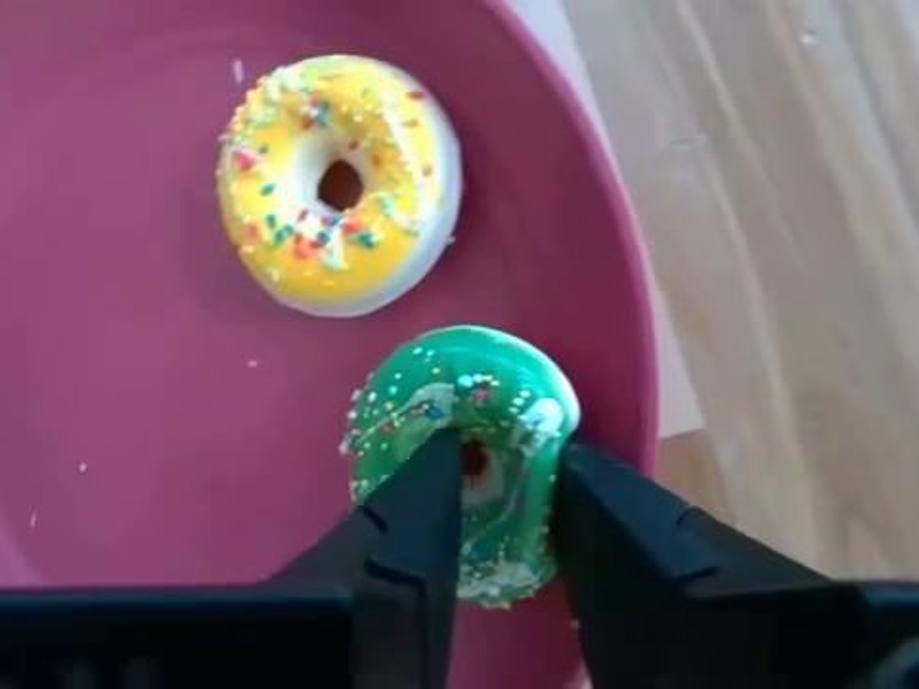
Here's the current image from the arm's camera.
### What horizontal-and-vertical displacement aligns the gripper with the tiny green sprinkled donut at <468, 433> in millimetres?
7 left / 8 up

